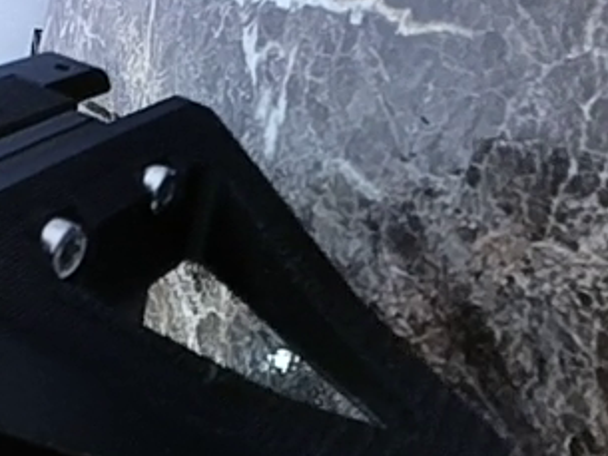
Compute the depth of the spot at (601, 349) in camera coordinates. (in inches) 3.3
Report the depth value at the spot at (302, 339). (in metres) 0.097
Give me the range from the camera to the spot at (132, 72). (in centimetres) 28.8
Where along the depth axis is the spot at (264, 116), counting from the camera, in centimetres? 17.3
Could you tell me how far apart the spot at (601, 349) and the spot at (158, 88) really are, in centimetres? 20.6
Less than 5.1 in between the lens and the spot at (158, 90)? no
